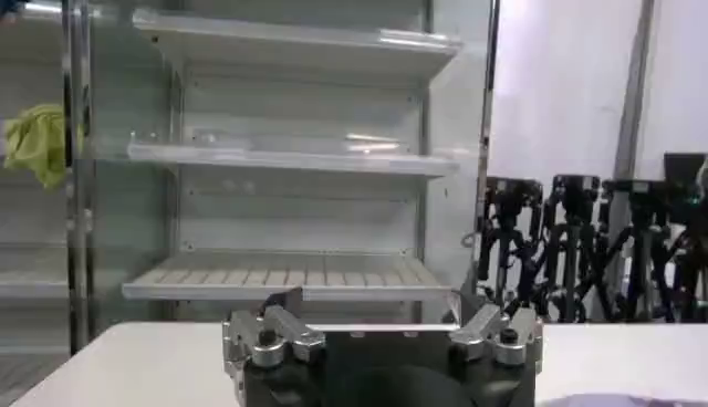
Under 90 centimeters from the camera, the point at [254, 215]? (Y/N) N.
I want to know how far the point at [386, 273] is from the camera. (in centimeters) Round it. 118 centimeters.
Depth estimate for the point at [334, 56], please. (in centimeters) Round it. 111 centimeters.
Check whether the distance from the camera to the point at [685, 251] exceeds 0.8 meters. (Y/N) Y.
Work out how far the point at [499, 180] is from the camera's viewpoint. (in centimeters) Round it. 125 centimeters.
